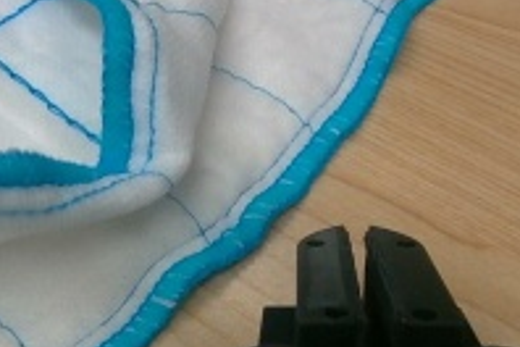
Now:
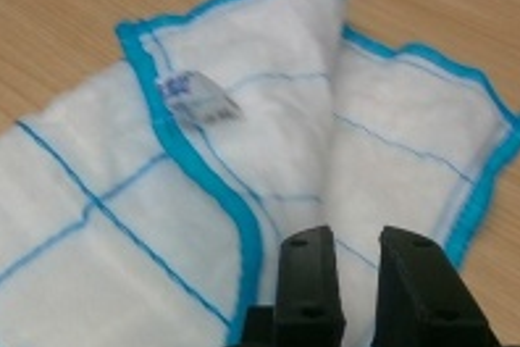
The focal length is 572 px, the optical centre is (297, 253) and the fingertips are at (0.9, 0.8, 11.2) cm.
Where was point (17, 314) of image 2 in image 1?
out of view
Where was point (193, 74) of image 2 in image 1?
out of view
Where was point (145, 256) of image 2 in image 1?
[23, 90]
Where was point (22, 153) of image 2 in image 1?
out of view
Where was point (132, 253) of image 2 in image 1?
[8, 88]
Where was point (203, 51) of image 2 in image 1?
out of view
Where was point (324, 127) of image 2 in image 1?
out of view
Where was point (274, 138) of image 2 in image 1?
out of view
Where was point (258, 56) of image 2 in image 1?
out of view
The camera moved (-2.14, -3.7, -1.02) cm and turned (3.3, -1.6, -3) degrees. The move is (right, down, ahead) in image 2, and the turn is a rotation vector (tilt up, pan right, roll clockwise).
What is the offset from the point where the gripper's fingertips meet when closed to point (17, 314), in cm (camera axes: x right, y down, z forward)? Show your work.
In image 1: out of view, so can't triangulate
Estimated depth ≈ 15.3 cm
Right of the camera = (x - centre x) * depth / focal length = (17 - 297) * 15.3 / 572 = -7.5 cm
Down from the camera = (y - centre y) * depth / focal length = (314 - 253) * 15.3 / 572 = 1.6 cm
From the fingertips = (right, down, depth) - fingertips = (-7.5, 1.6, 15.3) - (0.9, 0.8, 11.2) = (-8.4, 0.8, 4.1) cm
Between the fingers? no
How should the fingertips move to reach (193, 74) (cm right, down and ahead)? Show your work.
In image 1: out of view, so can't triangulate
Estimated depth ≈ 17.5 cm
Right of the camera = (x - centre x) * depth / focal length = (193 - 297) * 17.5 / 572 = -3.2 cm
Down from the camera = (y - centre y) * depth / focal length = (74 - 253) * 17.5 / 572 = -5.5 cm
From the fingertips = (right, down, depth) - fingertips = (-3.2, -5.5, 17.5) - (0.9, 0.8, 11.2) = (-4.1, -6.3, 6.3) cm
Between the fingers? no
